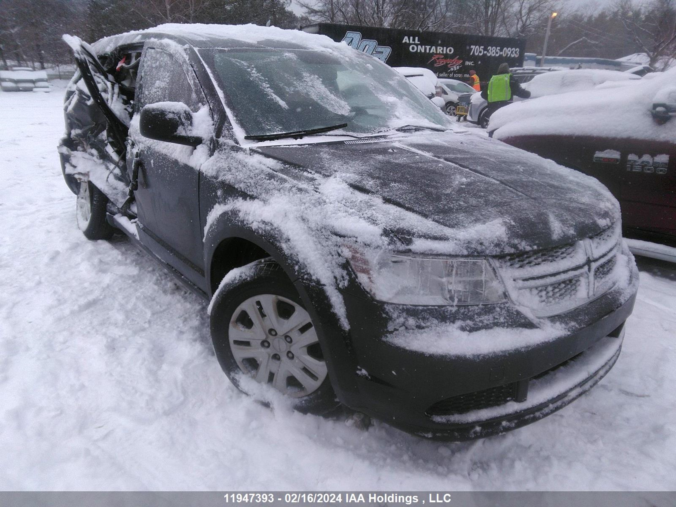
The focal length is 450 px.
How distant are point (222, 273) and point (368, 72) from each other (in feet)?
5.82

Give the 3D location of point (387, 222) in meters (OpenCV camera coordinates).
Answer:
(0.18, -0.11, 1.66)

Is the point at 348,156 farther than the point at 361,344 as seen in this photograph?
Yes

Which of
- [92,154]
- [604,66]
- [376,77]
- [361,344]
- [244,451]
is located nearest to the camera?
[361,344]

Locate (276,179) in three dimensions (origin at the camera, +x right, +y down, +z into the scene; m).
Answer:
(-0.27, -0.32, 1.97)

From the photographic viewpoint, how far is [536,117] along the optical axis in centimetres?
431

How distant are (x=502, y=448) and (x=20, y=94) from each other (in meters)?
25.6

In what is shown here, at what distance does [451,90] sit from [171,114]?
1496 centimetres

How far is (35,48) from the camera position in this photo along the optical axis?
32438 millimetres

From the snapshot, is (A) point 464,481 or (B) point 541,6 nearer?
(A) point 464,481

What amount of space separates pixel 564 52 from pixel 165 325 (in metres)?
61.6

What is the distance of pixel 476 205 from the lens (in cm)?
180

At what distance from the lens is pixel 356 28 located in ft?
59.0

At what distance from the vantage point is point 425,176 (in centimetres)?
201

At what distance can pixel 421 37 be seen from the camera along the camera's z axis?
20.6 m

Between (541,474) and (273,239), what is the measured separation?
1.50 meters

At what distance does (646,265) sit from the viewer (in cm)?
394

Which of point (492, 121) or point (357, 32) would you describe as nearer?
point (492, 121)

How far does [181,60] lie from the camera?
2643 millimetres

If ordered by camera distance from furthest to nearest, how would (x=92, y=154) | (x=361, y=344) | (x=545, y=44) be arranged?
(x=545, y=44) > (x=92, y=154) > (x=361, y=344)

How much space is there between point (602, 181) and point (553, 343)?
263cm

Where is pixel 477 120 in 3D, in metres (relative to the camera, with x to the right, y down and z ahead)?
(3.39, -3.23, 11.01)

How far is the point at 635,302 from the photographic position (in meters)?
3.32
